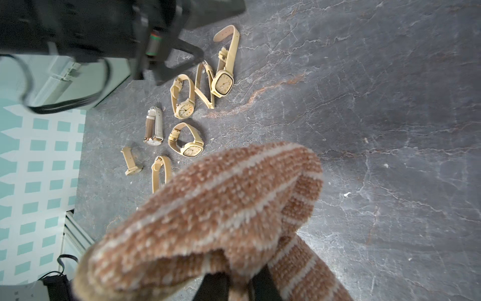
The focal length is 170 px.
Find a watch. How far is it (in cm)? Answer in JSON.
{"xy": [193, 148], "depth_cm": 28.5}
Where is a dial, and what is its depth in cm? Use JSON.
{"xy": [224, 83], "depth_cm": 26.8}
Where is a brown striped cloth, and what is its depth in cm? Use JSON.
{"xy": [254, 198], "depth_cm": 5.8}
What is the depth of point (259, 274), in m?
0.065
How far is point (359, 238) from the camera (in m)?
0.186
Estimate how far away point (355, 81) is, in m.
0.195
